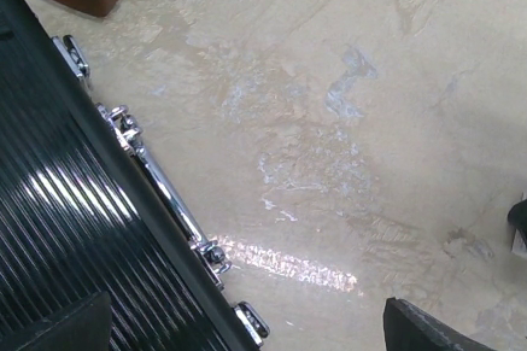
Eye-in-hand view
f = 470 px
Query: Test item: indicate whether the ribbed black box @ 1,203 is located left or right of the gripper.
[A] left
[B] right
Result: [A]
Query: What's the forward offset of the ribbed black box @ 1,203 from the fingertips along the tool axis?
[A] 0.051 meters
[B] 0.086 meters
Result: [B]
